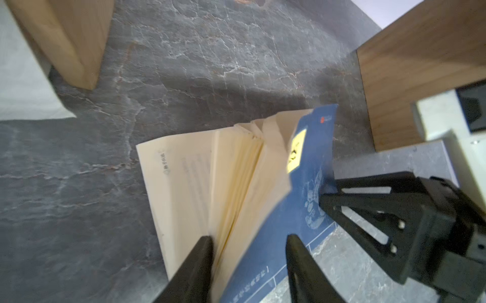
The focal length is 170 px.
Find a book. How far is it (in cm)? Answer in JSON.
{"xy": [206, 171], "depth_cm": 13.9}
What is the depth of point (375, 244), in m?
0.14
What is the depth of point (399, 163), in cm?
32.5
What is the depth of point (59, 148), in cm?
10.3
